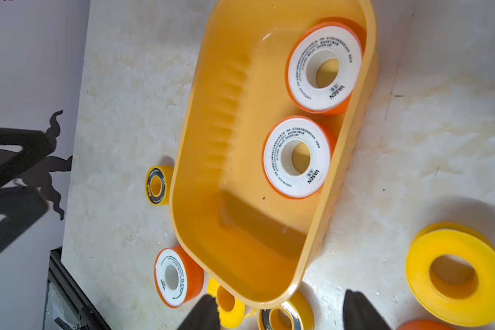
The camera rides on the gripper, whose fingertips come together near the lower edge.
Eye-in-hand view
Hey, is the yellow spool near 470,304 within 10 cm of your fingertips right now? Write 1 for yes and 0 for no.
0
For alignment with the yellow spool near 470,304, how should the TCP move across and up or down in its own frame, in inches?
4.8 in right, then 2.4 in down
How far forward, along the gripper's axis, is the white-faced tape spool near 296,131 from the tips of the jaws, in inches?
6.5 in
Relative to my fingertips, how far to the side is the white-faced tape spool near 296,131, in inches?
0.4 in right
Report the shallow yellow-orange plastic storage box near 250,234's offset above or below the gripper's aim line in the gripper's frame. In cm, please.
10.8 cm down
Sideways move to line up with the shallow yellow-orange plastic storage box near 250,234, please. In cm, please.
3.7 cm left
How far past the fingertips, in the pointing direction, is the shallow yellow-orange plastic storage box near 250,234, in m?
0.162 m
